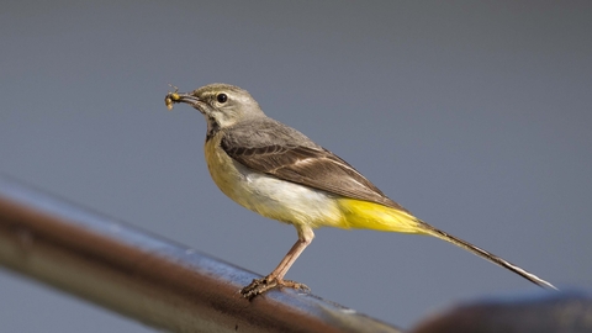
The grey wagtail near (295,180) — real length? 18.0 cm, roughly.
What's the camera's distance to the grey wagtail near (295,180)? The depth is 50.5 cm.
